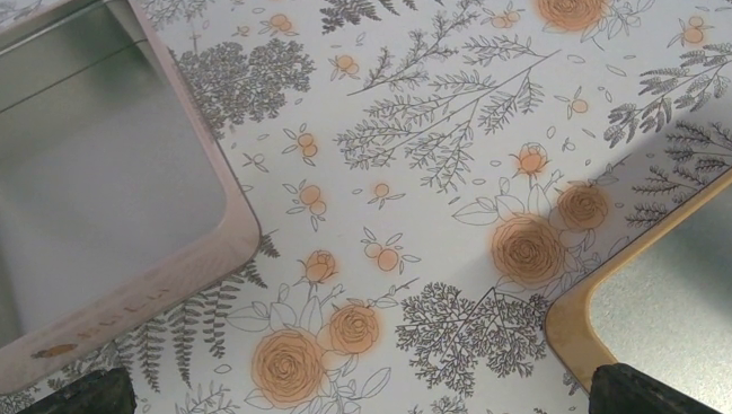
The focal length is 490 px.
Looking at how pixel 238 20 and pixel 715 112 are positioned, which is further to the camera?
pixel 238 20

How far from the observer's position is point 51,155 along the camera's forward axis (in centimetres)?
32.2

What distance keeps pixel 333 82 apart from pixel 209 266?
14.3 cm

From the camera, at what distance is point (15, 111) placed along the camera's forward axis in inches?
12.61

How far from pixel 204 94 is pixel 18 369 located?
19.2 cm

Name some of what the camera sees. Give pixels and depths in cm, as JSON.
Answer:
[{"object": "gold-rimmed metal tin", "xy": [726, 276], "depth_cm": 25.9}, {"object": "pinkish square tray", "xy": [38, 186], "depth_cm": 31.5}]

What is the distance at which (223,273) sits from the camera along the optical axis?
27.5cm

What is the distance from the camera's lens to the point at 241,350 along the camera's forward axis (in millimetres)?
265

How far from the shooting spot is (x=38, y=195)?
1.027ft

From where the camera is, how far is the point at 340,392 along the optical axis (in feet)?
0.836

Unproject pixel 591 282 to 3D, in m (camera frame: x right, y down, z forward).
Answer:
(0.099, 0.033, 0.216)

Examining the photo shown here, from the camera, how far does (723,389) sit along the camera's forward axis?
0.241 meters

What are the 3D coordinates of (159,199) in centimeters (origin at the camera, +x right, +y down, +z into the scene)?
(-13.0, -0.5, 30.3)

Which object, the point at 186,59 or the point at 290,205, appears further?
the point at 186,59

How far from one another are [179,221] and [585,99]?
0.260 metres

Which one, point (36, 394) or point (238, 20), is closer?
point (36, 394)

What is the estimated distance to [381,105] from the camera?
1.022 ft

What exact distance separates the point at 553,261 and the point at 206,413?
205mm
